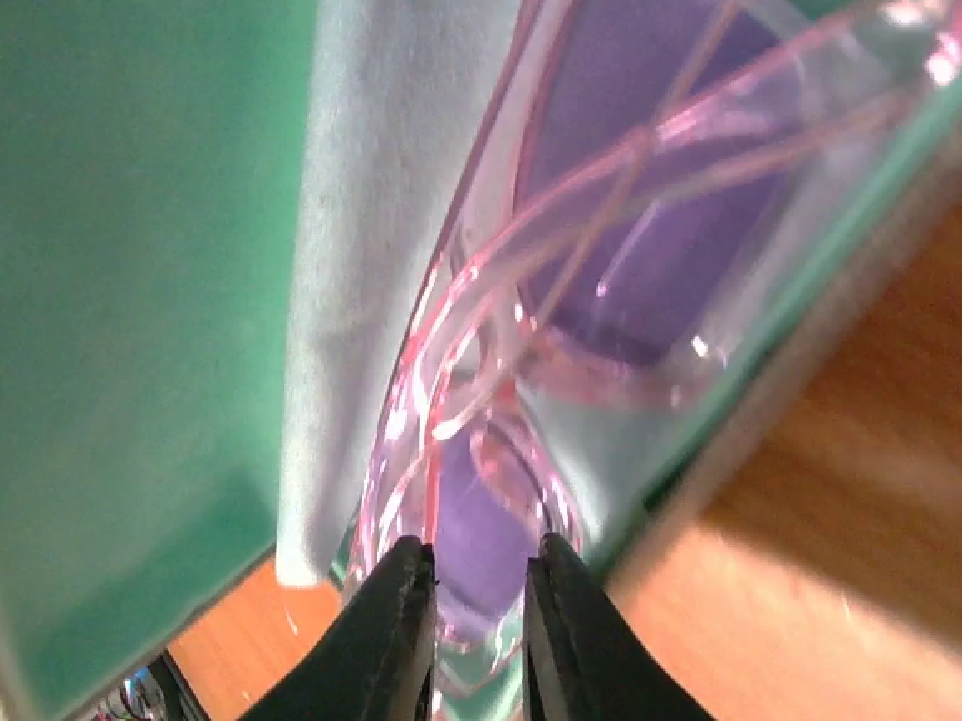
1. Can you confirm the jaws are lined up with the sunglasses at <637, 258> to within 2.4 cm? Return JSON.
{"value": false}
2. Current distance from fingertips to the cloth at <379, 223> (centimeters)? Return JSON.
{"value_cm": 5.4}
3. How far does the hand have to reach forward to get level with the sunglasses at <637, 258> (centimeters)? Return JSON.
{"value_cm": 1.0}
